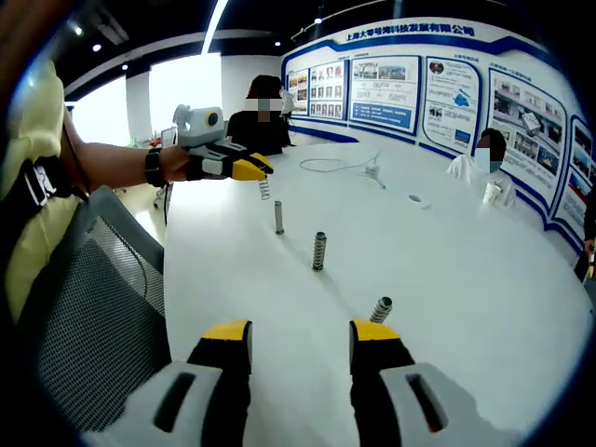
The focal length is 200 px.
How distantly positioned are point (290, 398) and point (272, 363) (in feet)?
0.14

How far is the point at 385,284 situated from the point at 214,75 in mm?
4784

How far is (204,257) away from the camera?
0.925 ft

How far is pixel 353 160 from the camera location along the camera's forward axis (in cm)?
75.0

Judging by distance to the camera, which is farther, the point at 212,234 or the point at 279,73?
the point at 279,73

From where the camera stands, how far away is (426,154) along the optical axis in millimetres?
1789

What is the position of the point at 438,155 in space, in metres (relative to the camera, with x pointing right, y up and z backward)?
(1.510, 0.816, -1.670)

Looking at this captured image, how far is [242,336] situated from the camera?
3.38 inches

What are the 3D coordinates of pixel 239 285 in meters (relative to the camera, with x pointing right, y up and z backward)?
(-0.081, -0.073, -0.242)

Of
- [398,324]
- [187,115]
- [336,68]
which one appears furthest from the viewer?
[336,68]

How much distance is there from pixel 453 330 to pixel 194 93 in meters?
4.76

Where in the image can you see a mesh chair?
(103, 307)

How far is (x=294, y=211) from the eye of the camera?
39.8cm

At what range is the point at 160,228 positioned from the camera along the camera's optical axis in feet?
5.53

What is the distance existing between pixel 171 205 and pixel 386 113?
8.470 feet

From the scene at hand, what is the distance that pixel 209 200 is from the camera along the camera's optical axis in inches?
17.58

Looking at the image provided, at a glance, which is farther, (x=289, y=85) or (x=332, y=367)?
(x=289, y=85)

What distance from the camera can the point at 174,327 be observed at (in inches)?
7.01
